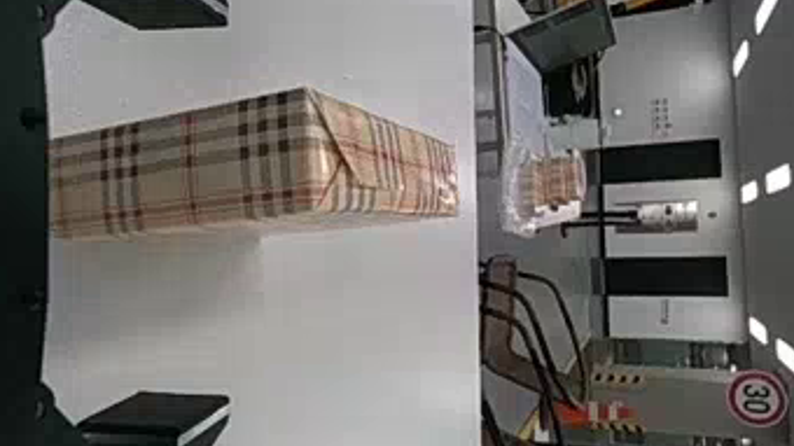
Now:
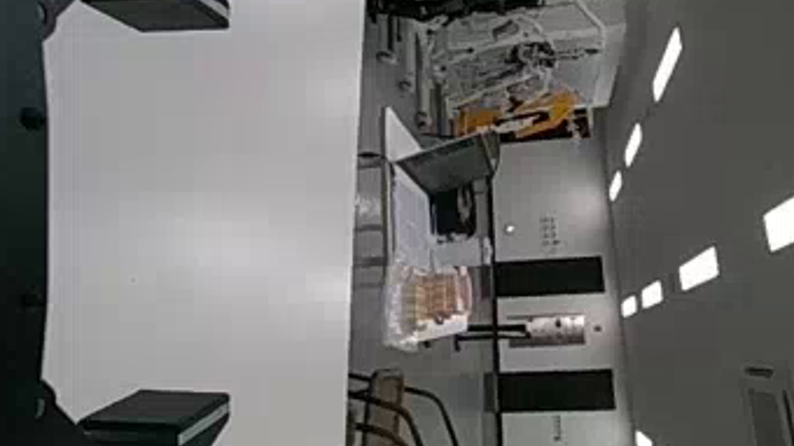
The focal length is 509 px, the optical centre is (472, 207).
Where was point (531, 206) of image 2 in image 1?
[641, 87]
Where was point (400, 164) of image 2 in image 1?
[512, 37]
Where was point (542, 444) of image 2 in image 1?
[649, 326]
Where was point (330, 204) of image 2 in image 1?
[448, 74]
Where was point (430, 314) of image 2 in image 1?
[547, 200]
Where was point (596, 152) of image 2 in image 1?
[719, 21]
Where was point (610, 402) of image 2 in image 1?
[722, 289]
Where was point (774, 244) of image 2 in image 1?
out of view
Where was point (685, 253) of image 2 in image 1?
out of view
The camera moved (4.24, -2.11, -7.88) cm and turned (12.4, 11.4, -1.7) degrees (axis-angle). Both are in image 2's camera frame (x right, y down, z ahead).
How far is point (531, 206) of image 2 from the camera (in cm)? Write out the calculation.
Same point in image 1: (641, 87)
Lens distortion: small
Without the rotation = (641, 87) rotated by (-12.4, -11.4, 1.7) degrees = (533, 206)
Shift in x = 533 - 531 = 2 px, too small to triangulate
Depth ~ 864.9 cm
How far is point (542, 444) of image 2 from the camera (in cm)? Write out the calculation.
Same point in image 1: (649, 326)
Lens distortion: small
Without the rotation = (649, 326) rotated by (-12.4, -11.4, 1.7) degrees = (545, 446)
Shift in x = 545 - 542 = 3 px, too small to triangulate
Depth ~ 858.4 cm
